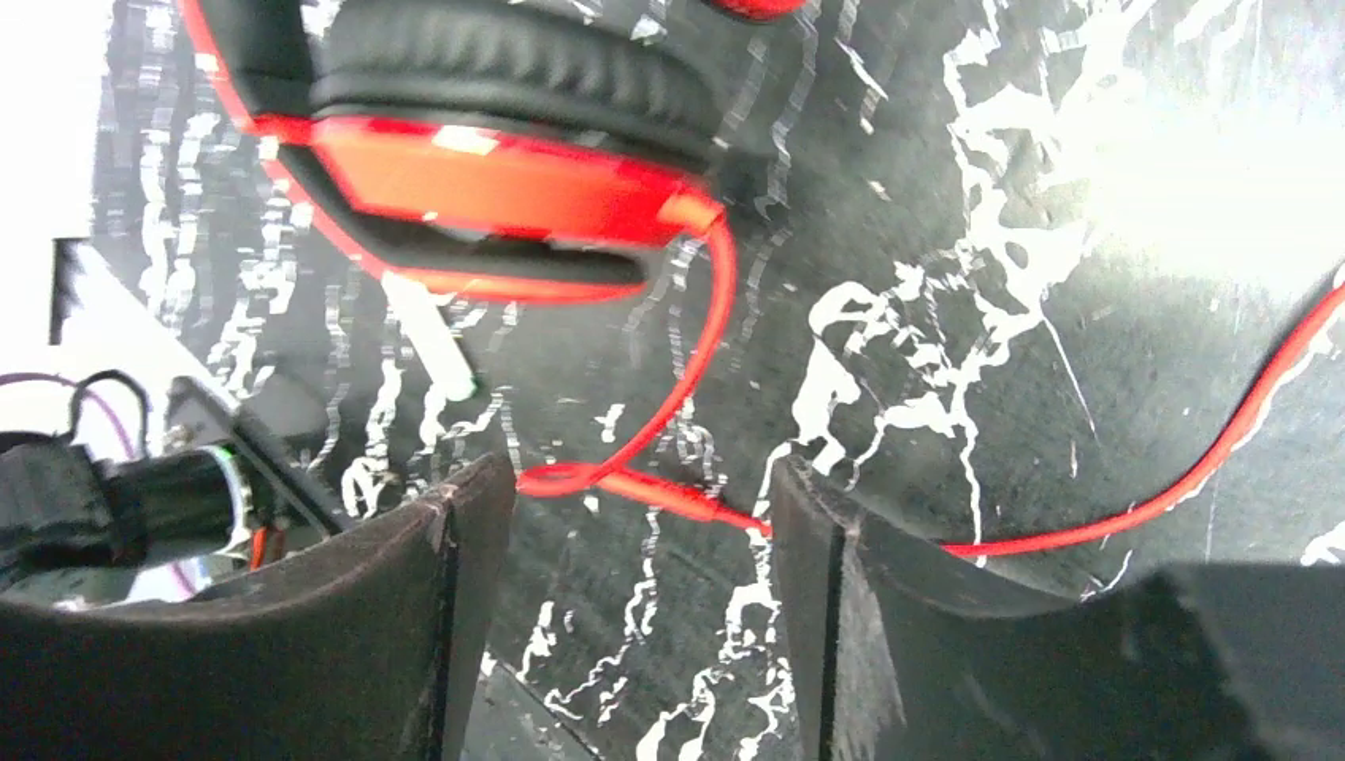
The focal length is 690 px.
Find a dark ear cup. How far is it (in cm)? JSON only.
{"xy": [455, 56], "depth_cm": 11.6}
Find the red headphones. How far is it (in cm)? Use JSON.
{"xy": [487, 119], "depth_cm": 12.1}
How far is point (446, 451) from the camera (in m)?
0.315
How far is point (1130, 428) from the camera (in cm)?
17.0
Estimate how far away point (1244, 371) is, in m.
0.157
